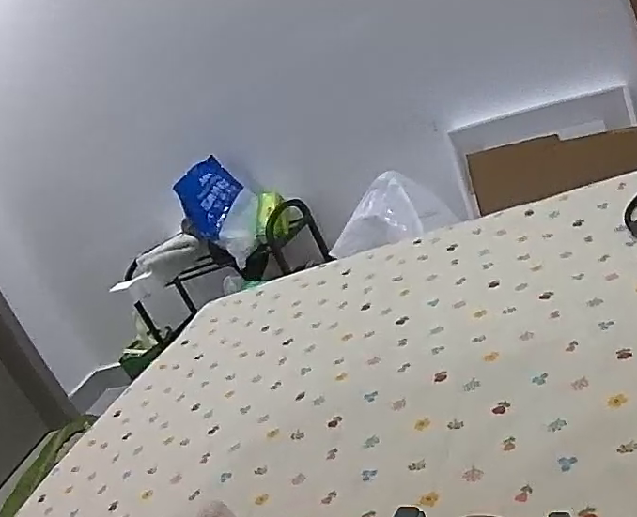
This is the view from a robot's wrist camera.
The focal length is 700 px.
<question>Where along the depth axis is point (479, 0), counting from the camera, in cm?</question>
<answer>The camera is 152.2 cm from point (479, 0).</answer>
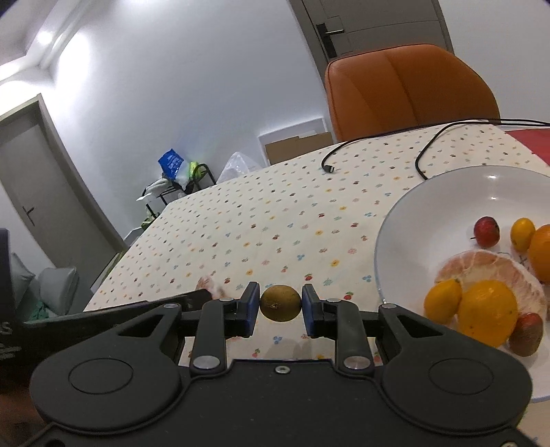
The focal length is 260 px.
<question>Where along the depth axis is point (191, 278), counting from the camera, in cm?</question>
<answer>The camera is 28.1 cm from point (191, 278).</answer>
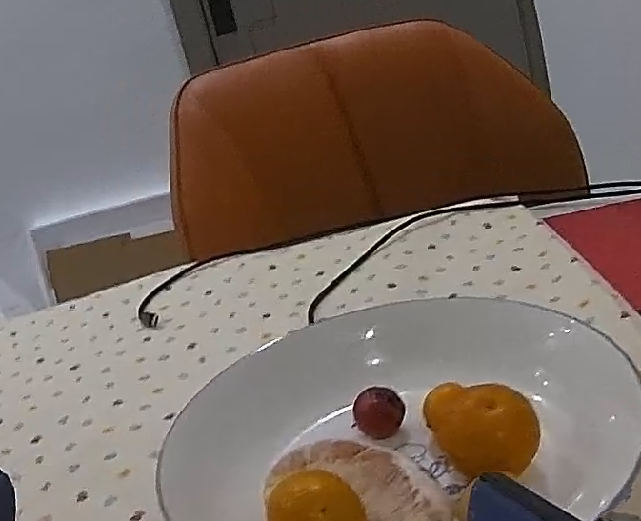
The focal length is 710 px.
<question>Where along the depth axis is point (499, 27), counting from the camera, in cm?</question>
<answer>The camera is 168.4 cm from point (499, 27).</answer>
